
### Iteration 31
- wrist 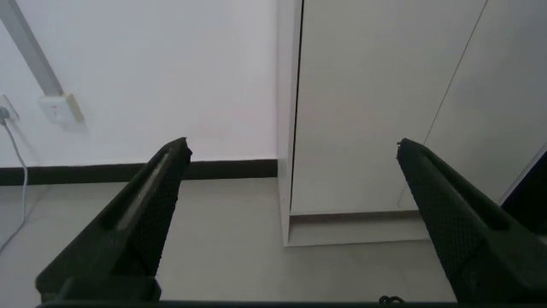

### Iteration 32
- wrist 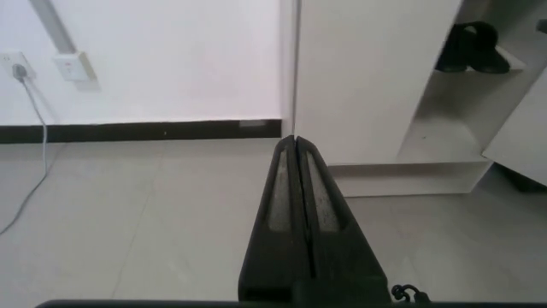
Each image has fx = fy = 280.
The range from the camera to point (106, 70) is 67.8 cm.
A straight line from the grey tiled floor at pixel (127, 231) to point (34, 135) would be 45.6 cm long.
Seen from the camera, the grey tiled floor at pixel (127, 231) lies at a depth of 61.8 cm.
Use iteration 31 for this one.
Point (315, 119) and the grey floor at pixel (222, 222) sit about 38.5 cm from each other.
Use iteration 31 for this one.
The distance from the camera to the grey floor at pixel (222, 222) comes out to 67.4 cm.
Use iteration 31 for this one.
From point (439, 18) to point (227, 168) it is 56.7 cm.
